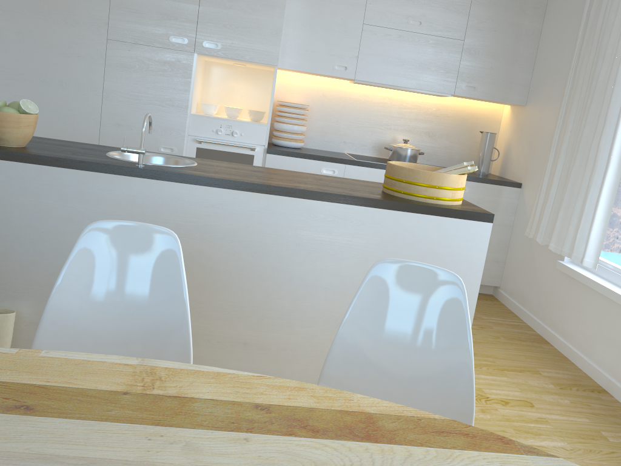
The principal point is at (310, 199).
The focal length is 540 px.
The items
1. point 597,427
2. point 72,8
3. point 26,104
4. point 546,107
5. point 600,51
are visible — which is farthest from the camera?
point 546,107

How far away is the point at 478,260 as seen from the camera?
7.69ft

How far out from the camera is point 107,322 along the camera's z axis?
1481 mm

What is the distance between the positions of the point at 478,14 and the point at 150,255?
3.52 meters

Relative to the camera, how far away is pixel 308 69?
409cm

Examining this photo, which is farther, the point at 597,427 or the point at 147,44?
the point at 147,44

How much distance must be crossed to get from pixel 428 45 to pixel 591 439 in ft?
9.40

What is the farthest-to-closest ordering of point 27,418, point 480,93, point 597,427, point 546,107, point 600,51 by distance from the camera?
point 480,93, point 546,107, point 600,51, point 597,427, point 27,418

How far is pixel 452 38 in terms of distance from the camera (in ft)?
13.6

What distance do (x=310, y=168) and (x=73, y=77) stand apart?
1.80 metres

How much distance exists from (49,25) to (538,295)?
12.7 ft

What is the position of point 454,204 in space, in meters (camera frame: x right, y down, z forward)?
(0.65, 0.02, 2.42)

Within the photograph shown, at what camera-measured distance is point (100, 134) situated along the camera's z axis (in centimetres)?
385

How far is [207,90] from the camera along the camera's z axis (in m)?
4.42

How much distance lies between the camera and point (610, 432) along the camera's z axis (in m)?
2.52

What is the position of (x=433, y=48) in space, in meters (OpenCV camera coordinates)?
(0.95, -1.16, 4.15)

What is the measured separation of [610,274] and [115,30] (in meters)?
3.56

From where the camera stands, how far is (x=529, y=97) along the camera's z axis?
4.25 metres

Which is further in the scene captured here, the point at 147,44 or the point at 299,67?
the point at 299,67

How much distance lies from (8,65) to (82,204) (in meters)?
2.17

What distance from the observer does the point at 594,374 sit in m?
3.07

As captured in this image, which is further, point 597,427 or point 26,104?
point 597,427

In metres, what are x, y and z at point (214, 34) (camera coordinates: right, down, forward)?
(-0.68, -1.17, 3.80)
